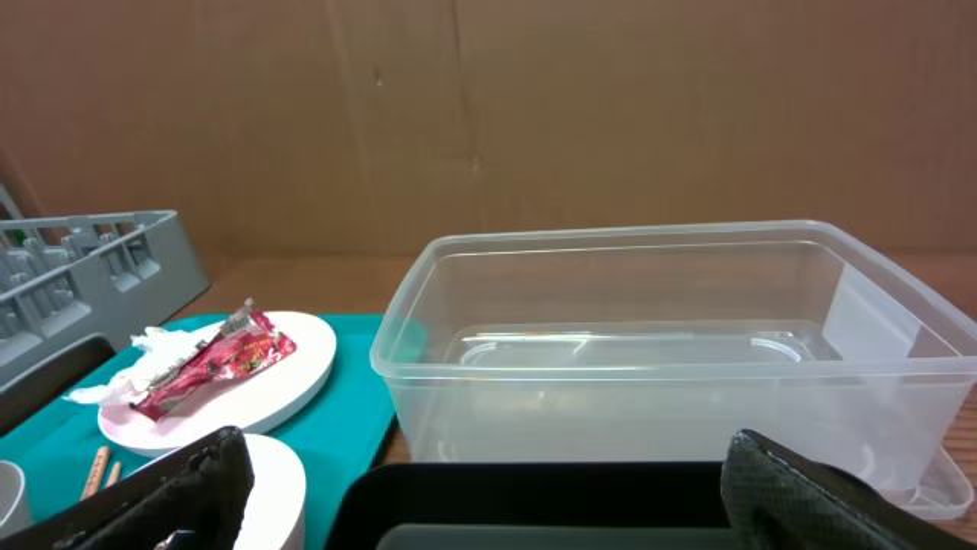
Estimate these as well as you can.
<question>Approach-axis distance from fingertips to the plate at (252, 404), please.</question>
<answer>around 24.9 cm</answer>
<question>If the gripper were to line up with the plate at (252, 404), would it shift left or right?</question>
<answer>left</answer>
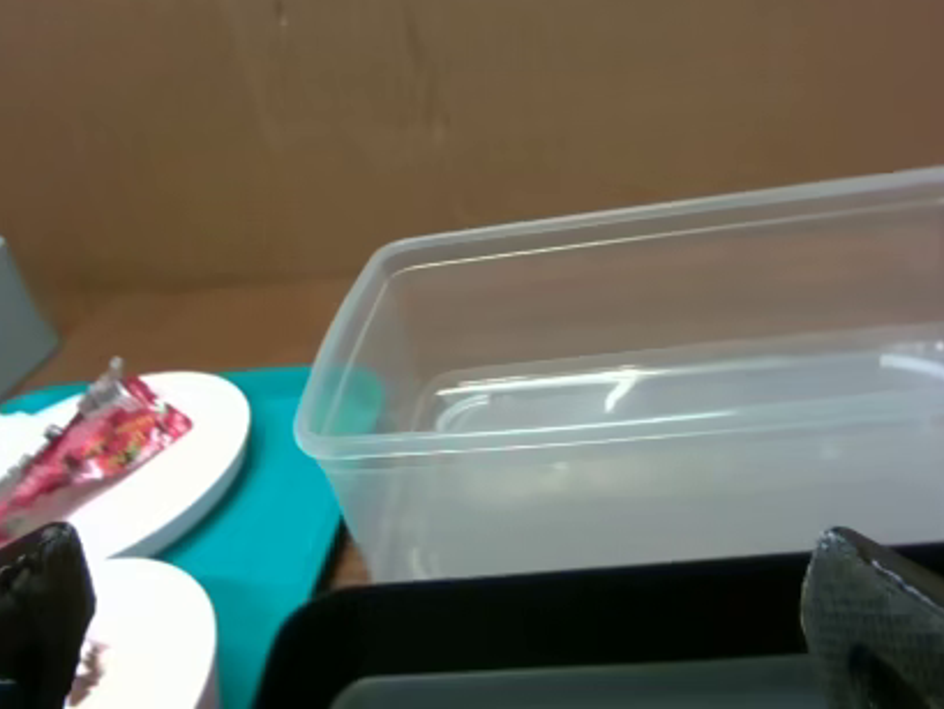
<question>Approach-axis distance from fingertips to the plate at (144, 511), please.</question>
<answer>around 24.9 cm</answer>
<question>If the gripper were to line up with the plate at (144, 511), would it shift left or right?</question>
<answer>left</answer>
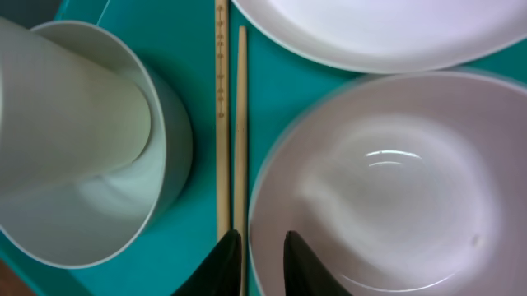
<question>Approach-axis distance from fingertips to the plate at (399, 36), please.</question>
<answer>around 6.5 cm</answer>
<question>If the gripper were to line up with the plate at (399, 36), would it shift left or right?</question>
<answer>right</answer>
